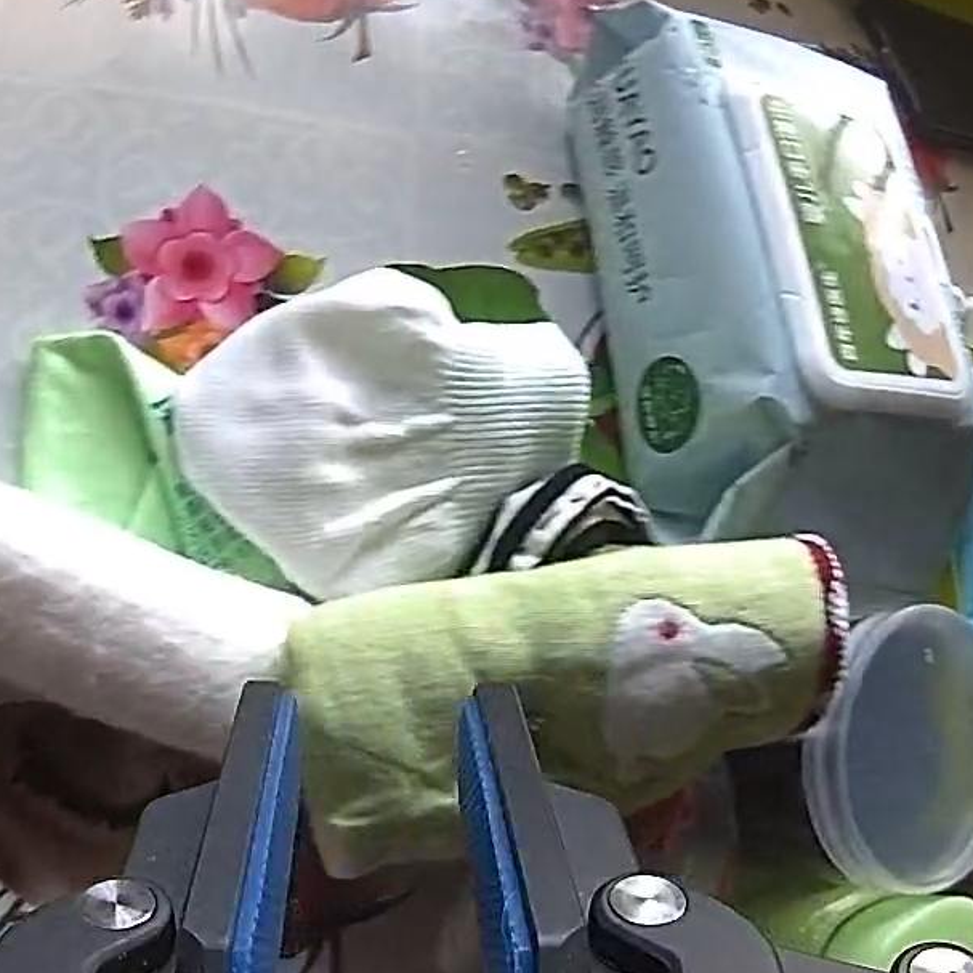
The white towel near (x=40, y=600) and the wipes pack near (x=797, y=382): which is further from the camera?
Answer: The wipes pack is further away.
